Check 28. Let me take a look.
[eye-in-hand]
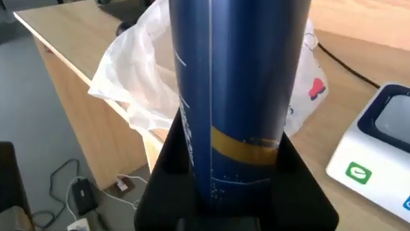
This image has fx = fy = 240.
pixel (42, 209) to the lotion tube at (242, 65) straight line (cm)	153.0
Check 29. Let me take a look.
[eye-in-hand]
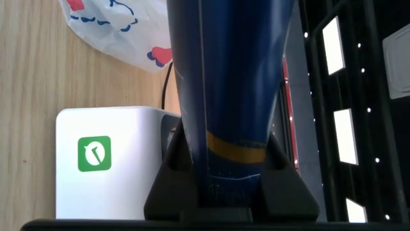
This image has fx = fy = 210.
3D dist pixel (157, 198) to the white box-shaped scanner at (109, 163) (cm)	4.9
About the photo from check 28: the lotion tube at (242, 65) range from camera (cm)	4.9
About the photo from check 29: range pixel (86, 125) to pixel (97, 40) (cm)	7.5
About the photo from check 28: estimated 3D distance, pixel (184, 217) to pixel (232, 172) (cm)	1.8
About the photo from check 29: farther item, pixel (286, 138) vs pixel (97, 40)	pixel (286, 138)
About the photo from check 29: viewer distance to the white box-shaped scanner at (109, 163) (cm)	10.4
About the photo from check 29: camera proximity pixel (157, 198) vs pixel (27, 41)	pixel (157, 198)
